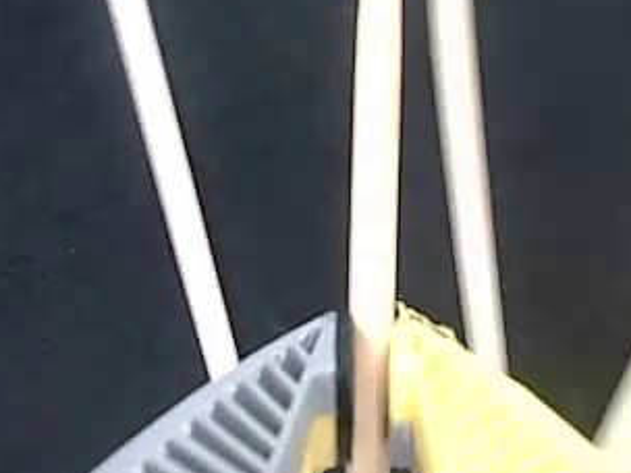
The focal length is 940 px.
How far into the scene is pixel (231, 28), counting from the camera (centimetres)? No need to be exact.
18cm

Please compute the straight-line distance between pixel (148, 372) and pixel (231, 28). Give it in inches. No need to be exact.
3in

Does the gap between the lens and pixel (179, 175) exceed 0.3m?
no

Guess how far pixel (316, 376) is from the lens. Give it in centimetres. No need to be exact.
12cm

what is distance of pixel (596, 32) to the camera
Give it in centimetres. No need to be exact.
17cm

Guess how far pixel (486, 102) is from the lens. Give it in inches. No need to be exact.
7in

